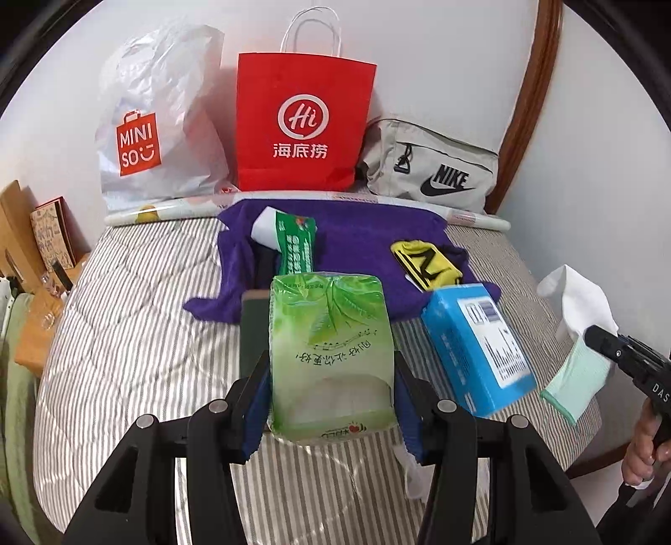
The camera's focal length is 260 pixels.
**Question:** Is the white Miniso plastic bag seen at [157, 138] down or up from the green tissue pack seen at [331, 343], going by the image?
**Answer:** up

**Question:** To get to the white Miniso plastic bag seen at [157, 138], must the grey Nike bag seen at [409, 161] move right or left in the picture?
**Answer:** left

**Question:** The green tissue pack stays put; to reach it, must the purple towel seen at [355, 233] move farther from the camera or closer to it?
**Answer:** closer

